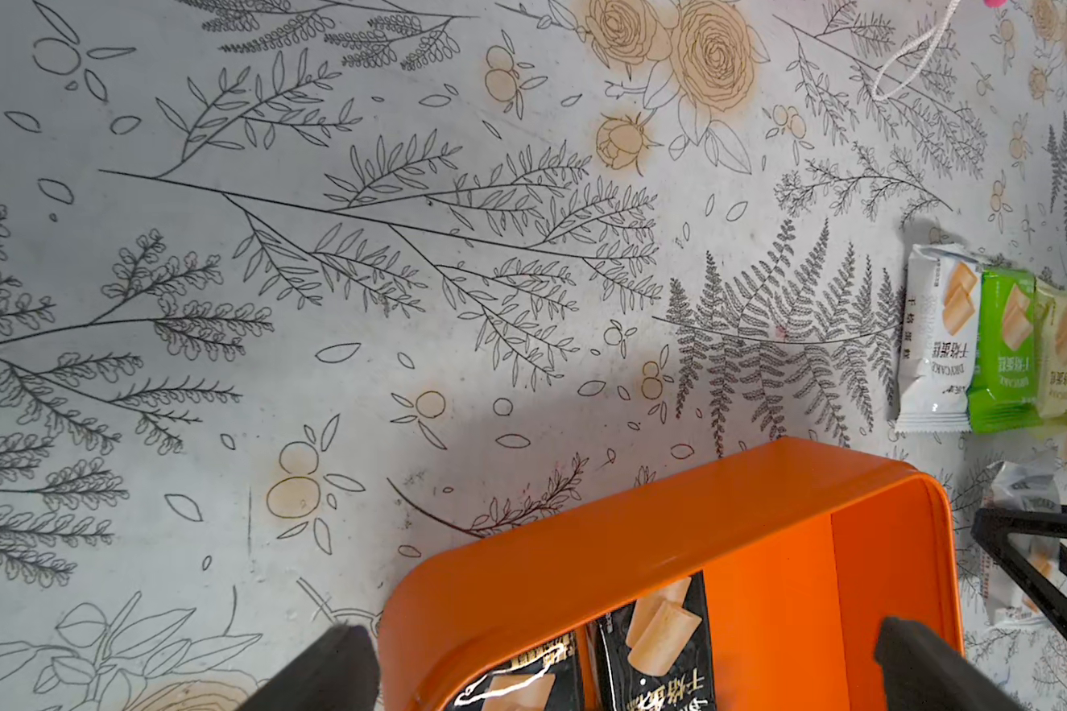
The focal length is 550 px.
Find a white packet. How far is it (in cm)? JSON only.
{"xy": [936, 369], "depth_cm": 25.7}
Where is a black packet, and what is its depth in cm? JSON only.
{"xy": [662, 708], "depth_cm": 18.0}
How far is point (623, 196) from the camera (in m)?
0.196
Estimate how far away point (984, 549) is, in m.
0.274
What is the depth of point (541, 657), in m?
0.150
